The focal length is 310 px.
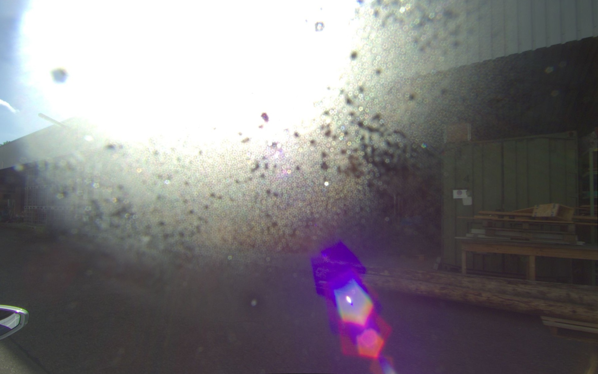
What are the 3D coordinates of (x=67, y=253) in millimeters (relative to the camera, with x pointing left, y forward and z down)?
(6997, 9230, 1752)

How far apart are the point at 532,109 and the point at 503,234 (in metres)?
7.85

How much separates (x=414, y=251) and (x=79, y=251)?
10.2 meters

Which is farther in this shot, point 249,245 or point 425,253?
point 249,245

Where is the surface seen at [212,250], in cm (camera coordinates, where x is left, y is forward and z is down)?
(282, 990, 180)

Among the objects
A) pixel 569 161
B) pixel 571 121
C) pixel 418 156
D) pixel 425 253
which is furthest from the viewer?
pixel 418 156

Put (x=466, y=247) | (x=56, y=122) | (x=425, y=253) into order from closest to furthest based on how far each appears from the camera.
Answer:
(x=466, y=247), (x=425, y=253), (x=56, y=122)

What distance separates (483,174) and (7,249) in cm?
1387

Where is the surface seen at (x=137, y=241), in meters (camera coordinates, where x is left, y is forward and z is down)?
(6.52, 12.31, 1.88)

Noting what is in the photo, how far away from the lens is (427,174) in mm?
19298

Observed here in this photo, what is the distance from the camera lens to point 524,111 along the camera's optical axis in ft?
36.0

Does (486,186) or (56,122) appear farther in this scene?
(56,122)

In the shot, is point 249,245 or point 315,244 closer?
point 249,245

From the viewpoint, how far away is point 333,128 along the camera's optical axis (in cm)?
1414

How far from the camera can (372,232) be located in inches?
399

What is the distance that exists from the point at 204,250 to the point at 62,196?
11639 millimetres

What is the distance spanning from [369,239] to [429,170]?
1110 cm

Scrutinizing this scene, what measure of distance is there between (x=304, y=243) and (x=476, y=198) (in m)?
5.11

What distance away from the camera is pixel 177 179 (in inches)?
1248

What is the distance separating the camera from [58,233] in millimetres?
13652

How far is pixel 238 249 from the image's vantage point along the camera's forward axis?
32.9 feet

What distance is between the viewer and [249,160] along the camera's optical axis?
18.9 metres

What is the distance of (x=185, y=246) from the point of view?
1082 centimetres
